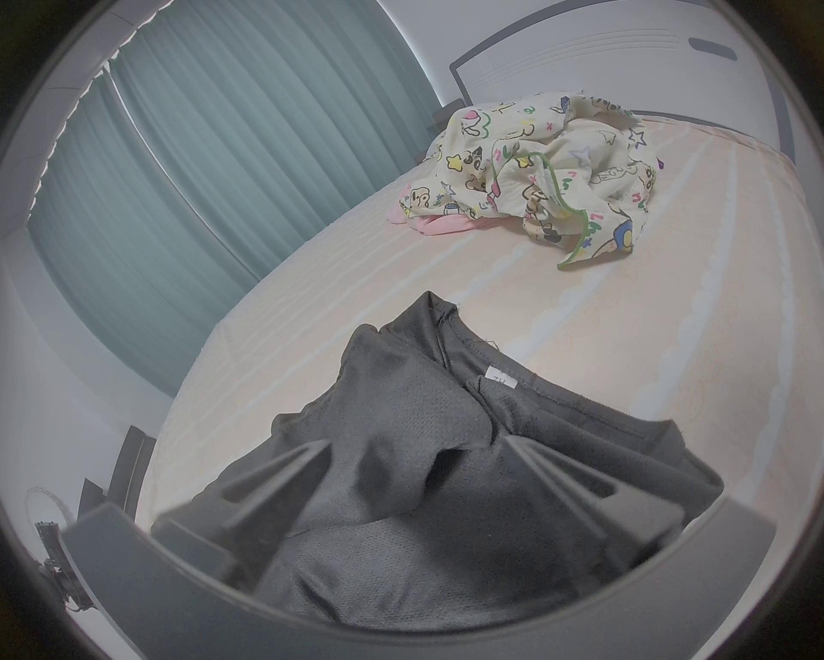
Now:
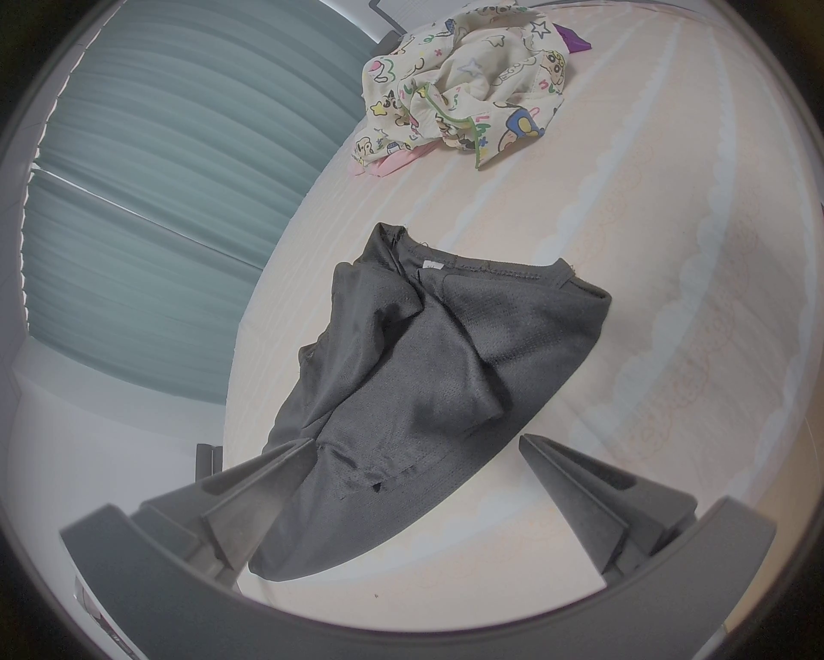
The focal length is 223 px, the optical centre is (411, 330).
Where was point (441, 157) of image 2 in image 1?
[508, 238]
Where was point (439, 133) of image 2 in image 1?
[522, 212]
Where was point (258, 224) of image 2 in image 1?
[272, 235]
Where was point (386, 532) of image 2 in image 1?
out of view
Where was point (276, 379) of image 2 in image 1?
[233, 418]
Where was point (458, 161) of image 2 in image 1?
[531, 249]
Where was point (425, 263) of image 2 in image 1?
[490, 371]
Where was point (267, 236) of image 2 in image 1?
[276, 249]
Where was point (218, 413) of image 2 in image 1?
[162, 405]
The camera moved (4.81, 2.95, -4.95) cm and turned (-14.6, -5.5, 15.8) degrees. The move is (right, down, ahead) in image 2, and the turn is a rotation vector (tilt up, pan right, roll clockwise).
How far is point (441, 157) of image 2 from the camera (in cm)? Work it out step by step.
In image 1: (508, 238)
Lens distortion: too large to triangulate
Estimated depth ~ 22.4 cm
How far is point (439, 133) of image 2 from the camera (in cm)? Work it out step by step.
In image 1: (522, 212)
Lens distortion: too large to triangulate
Estimated depth ~ 18.5 cm
